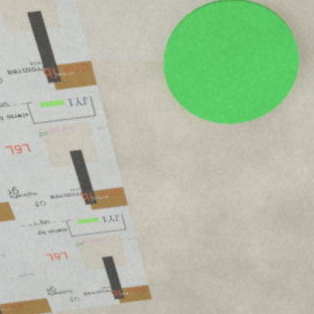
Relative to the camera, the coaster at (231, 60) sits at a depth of 43.8 cm.
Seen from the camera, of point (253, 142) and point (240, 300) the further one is point (240, 300).
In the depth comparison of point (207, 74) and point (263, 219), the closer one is point (207, 74).
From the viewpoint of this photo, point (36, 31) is 43.5 cm away.
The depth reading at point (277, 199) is 51.3 cm.
